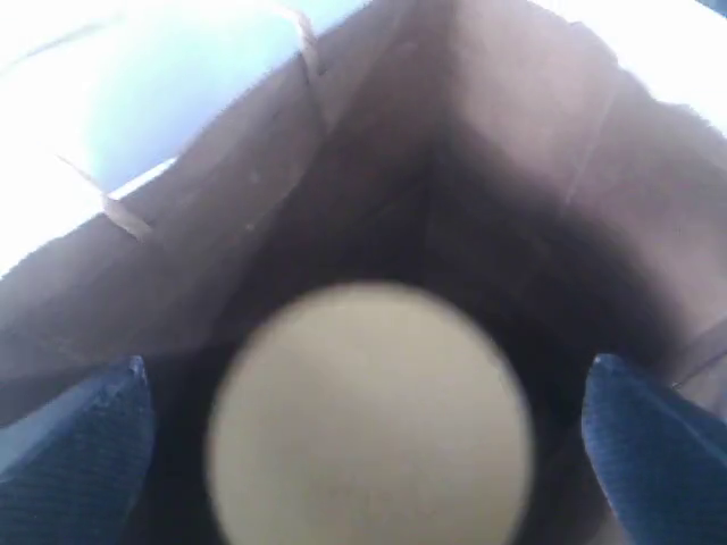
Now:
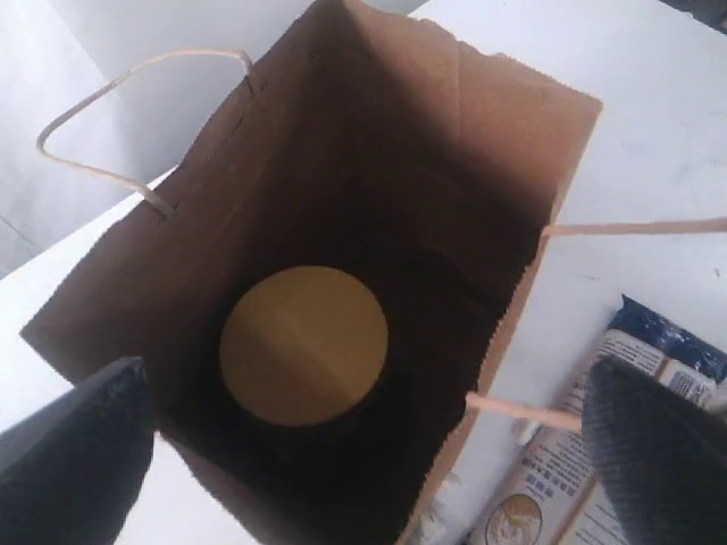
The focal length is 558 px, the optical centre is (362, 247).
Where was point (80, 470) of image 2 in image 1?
on the gripper
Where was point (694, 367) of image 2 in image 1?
out of view
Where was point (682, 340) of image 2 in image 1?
out of view
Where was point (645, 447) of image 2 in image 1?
on the gripper
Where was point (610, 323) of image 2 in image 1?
hidden
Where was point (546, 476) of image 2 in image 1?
out of view
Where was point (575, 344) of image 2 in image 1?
hidden
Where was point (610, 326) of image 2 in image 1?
hidden
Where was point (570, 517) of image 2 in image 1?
out of view
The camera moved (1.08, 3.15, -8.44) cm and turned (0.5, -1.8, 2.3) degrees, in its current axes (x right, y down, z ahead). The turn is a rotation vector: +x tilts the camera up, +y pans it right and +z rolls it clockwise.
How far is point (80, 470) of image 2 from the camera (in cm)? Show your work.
In image 1: it moves with the camera, so can't triangulate
Depth: about 9.2 cm
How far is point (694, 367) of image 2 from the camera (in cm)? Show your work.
In image 1: out of view, so can't triangulate
Depth: about 41.4 cm
